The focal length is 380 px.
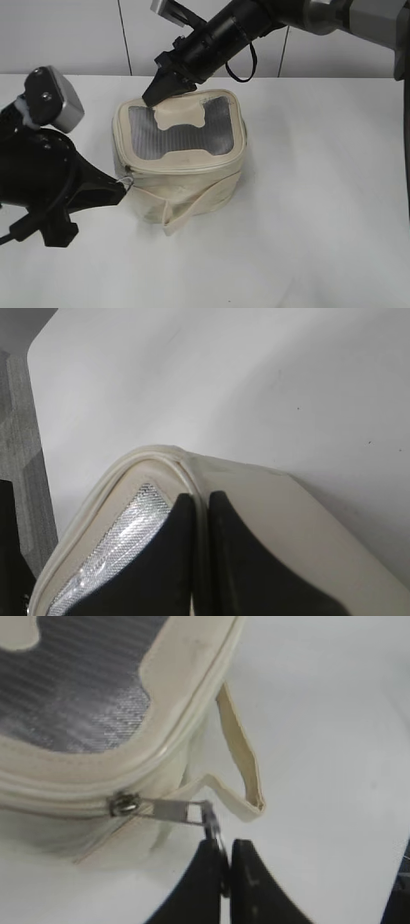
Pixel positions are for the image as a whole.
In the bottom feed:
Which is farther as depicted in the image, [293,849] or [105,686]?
[293,849]

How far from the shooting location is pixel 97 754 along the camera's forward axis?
5.87 inches

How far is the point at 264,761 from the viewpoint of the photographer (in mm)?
319

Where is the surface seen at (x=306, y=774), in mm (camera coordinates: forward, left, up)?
(316, -84, -4)

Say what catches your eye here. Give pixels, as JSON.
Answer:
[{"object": "zipper", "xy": [127, 803]}]

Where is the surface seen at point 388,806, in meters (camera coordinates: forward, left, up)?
(0.308, -0.147, -0.029)

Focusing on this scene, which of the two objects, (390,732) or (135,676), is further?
(390,732)

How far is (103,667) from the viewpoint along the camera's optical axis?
16.9 centimetres

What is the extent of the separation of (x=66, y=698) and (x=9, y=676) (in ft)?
0.088

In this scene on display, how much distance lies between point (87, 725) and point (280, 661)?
0.251 metres

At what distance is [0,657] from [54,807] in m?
0.074

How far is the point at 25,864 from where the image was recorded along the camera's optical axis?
28.1 centimetres

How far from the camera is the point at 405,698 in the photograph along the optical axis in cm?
35.1

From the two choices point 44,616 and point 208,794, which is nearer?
point 44,616

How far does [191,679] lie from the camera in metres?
0.168

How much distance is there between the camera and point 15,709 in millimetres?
157

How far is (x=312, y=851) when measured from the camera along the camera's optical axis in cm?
29.1

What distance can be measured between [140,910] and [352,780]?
193 mm
